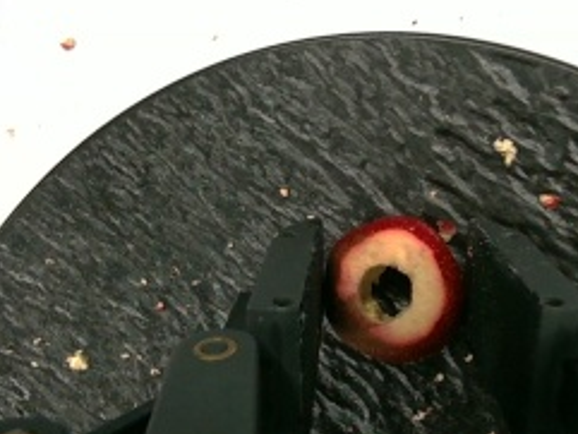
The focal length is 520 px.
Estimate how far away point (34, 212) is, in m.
0.125
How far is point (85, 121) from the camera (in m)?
0.153
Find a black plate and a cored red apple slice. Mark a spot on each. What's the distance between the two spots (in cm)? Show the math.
Black plate: pixel (358, 118), depth ≈ 11.8 cm
Cored red apple slice: pixel (392, 267), depth ≈ 8.4 cm
Difference across the image ≈ 3.1 cm
Depth difference = 11.8 - 8.4 = 3.4 cm
Total distance = √(difference across the image² + depth difference²) = √(3.1² + 3.4²) = 4.6 cm
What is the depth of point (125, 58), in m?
0.155
